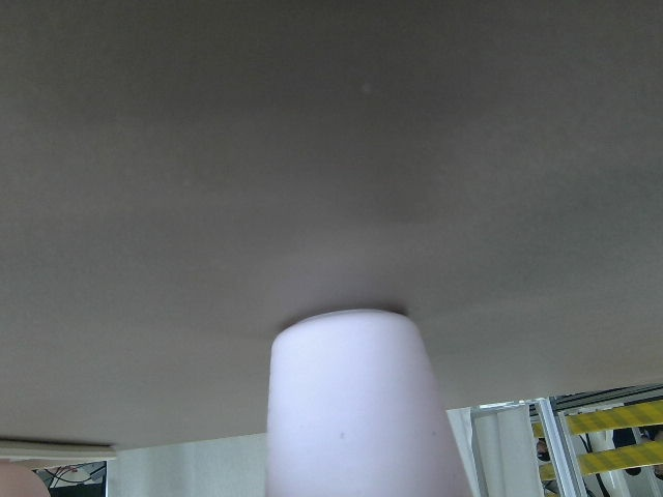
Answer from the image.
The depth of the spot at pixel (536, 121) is 8.1cm.
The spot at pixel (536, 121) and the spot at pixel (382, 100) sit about 2.9cm from each other.
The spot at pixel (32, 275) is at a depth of 11.2cm.
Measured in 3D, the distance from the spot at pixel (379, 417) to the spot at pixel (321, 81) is 11.2cm.
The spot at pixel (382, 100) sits 7.2cm from the camera.
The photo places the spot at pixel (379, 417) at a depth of 14.8cm.
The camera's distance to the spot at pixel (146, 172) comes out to 8.1cm.
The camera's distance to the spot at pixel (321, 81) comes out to 6.6cm.
